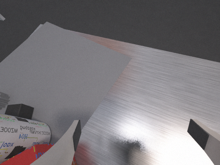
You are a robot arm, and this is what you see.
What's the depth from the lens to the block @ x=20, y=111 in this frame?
I'd say 19.7 cm.

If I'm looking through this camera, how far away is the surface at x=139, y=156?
The depth is 17.0 cm.

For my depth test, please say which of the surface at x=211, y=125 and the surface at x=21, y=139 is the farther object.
My answer is the surface at x=211, y=125.

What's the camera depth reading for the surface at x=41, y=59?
Depth: 28.3 cm.

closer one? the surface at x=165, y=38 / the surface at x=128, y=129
I'd say the surface at x=128, y=129.

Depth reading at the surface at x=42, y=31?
32.9 cm, roughly.

